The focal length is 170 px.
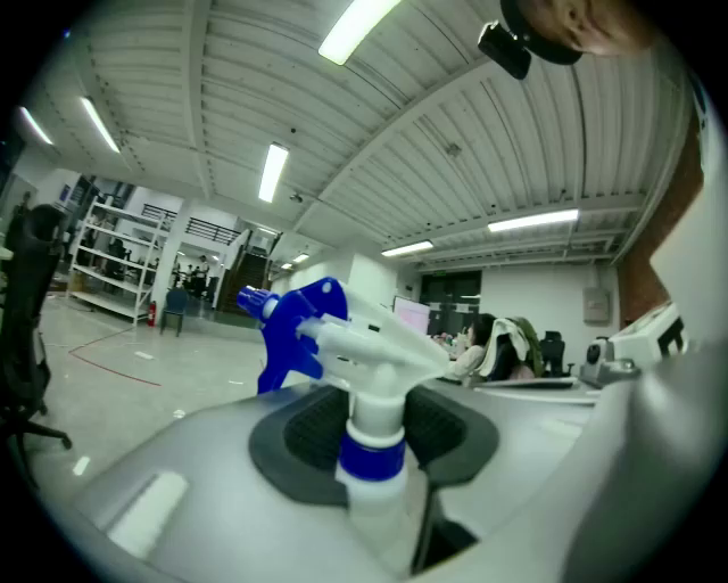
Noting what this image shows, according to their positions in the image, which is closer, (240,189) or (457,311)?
(240,189)

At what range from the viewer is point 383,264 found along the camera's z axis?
10.185ft

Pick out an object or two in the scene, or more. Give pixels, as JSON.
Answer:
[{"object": "spray bottle", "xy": [346, 342]}]

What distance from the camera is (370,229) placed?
2813 mm

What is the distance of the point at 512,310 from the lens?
2.713 meters

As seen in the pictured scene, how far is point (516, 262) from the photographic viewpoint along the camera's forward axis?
8.543ft

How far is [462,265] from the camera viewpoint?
10.056 feet

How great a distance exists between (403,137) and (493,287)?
3.118 metres

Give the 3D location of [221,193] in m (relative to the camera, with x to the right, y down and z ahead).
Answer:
(-2.223, -1.510, 1.953)

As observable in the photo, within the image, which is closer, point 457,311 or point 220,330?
point 220,330

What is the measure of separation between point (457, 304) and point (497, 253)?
51.29 inches

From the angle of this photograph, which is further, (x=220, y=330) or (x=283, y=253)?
(x=283, y=253)

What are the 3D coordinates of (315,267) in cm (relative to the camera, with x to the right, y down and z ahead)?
(-99.3, -47.8, 327.9)

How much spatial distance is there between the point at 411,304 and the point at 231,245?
3669mm

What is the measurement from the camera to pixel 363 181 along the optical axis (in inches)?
73.71

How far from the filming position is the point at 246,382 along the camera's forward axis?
4.083ft

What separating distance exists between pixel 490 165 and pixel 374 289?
2.384 m

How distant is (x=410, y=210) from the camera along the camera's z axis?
2.274m
